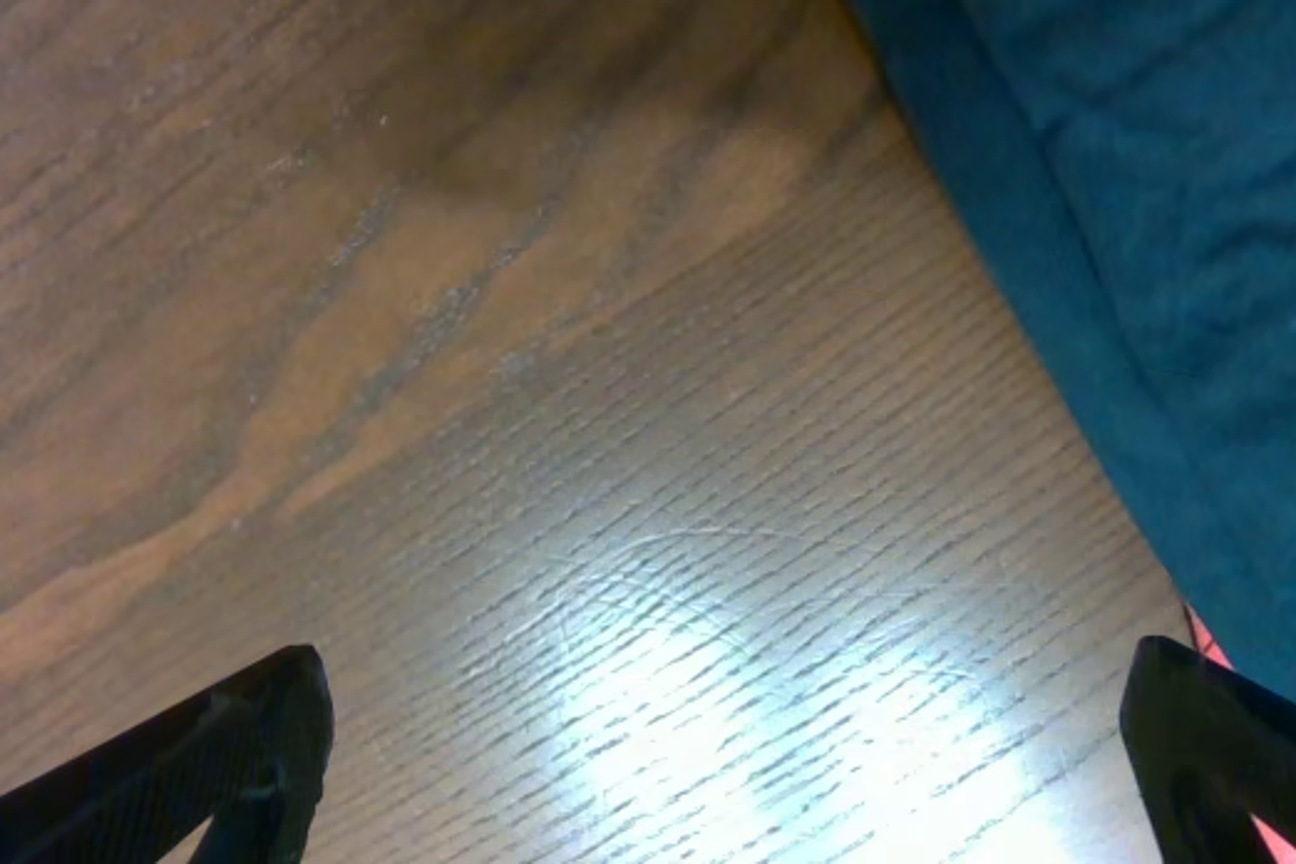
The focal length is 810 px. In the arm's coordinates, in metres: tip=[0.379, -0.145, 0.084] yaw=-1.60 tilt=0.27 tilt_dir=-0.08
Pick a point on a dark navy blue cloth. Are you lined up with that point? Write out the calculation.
Dark navy blue cloth: at (1220, 140)
Going straight down, the gripper lands at: (715, 498)
Gap right in the image ≈ 0.101 m
Gap up in the image ≈ 0.079 m
Image right, in the arm's axes = (cos(yaw), sin(yaw)) = (cos(-1.60), sin(-1.60)) = (-0.029, -1.000)
Image up, in the arm's axes = (-sin(yaw), cos(yaw)) = (1.000, -0.029)
Move = gap right × image right + gap up × image up = 0.101 × (-0.029, -1.000) + 0.079 × (1.000, -0.029) = (0.076, -0.103) m
New position = tip + move = (0.379, -0.145) + (0.076, -0.103) = (0.455, -0.248) m
Distance to move = √(0.076² + (-0.103)²) = 0.128 m
Lined up (within 0.02 m)? 0.128 ≥ 0.02, so no
